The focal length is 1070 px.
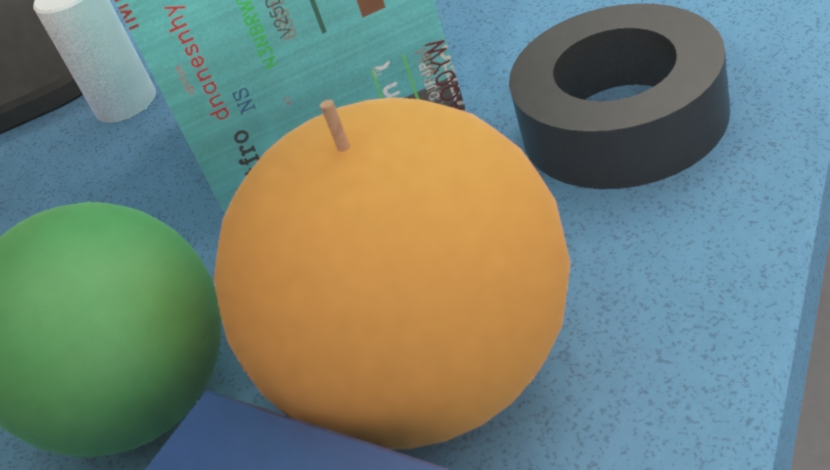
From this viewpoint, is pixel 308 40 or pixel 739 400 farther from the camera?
pixel 308 40

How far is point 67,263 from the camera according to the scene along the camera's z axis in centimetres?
21.7

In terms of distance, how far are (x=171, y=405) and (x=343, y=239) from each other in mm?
67

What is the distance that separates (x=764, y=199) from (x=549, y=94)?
0.060 meters

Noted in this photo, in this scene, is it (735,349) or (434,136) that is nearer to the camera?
(434,136)

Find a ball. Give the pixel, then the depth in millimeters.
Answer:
(101,329), 215 millimeters

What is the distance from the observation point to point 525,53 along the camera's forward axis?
0.293m

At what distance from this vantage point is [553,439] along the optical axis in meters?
0.221

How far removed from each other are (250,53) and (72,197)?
99 millimetres

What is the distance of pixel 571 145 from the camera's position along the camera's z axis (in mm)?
267

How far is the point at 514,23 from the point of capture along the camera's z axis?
0.341 meters

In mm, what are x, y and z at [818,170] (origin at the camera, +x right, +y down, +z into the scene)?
(97, -15, 258)

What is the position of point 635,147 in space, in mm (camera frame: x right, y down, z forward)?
(54, -21, 262)

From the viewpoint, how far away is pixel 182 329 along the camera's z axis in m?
0.226

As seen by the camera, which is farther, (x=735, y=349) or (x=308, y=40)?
(x=308, y=40)

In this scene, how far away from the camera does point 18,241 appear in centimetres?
22.4

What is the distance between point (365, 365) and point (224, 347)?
8.8 cm

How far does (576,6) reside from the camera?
0.339 m
